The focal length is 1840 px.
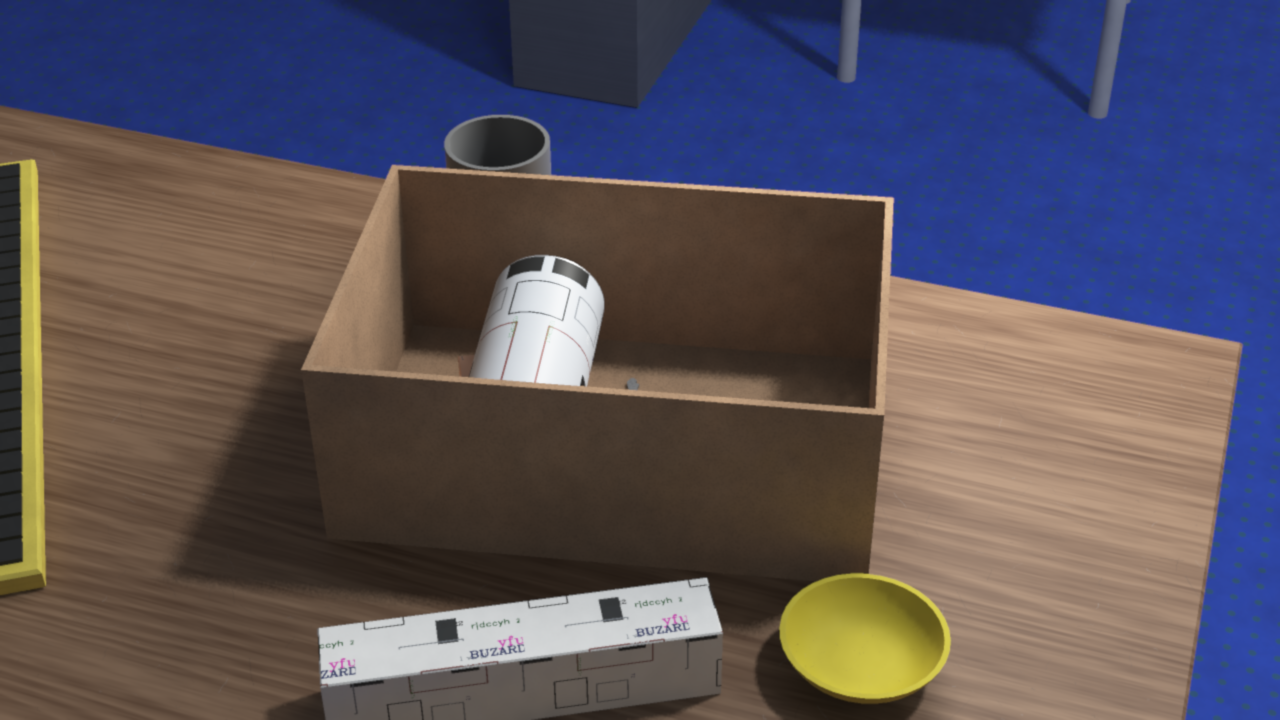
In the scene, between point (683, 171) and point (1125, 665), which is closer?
point (1125, 665)

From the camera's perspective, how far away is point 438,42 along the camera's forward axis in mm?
2919

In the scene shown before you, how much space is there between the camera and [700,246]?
3.639 feet

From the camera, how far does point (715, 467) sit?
956 mm

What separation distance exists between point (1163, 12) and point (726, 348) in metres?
2.07

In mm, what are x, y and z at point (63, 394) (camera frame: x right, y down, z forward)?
(-353, 21, 1127)

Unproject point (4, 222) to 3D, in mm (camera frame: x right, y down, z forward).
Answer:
(-431, -93, 1247)

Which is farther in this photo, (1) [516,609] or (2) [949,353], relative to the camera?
(2) [949,353]

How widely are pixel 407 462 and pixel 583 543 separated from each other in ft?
0.35

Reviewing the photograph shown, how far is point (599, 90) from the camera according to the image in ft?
9.03

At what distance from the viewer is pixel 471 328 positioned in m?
1.17

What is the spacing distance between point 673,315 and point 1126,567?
315 mm

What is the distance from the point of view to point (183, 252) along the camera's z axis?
4.091 feet

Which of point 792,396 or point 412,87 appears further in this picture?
point 412,87

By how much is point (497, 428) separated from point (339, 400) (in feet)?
0.28

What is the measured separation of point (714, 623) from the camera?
2.987 feet

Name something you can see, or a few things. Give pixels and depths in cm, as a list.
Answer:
- bowl (864,637): 95.8 cm

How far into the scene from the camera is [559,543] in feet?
3.29
